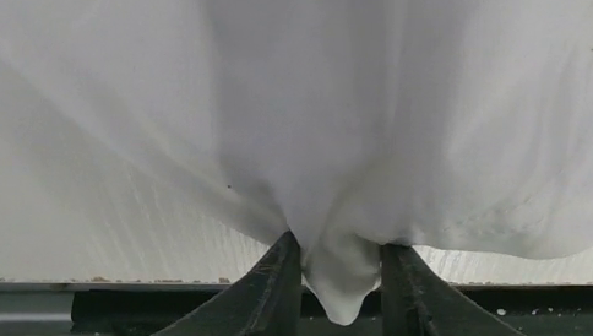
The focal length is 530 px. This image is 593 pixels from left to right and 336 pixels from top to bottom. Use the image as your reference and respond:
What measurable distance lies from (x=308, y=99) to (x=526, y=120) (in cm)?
5.3

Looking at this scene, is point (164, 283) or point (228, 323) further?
point (164, 283)

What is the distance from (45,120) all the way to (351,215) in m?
0.08

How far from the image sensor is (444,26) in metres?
0.11

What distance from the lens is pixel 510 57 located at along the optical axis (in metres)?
0.12

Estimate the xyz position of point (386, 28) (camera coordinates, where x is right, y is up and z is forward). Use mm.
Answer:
(20, 30, 113)

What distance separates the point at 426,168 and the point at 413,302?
0.155 ft

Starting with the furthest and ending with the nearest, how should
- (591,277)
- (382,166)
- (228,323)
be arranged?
(591,277) → (382,166) → (228,323)

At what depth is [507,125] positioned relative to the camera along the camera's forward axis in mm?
124

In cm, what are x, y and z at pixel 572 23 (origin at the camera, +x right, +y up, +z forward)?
(6.0, 3.1, 10.9)

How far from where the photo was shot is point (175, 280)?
6.54 inches

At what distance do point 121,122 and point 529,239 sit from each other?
0.370ft

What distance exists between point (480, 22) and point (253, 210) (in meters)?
0.07

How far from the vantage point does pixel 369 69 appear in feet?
0.39

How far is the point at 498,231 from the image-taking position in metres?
0.14

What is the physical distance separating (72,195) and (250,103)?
55 mm

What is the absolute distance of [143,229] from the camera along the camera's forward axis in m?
0.15

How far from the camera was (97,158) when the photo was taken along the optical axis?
0.13m

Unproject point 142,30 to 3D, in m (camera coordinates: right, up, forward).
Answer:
(-0.031, 0.028, 0.112)

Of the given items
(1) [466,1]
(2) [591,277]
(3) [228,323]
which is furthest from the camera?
(2) [591,277]

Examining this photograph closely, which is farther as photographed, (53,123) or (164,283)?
(164,283)

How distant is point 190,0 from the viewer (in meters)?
0.11
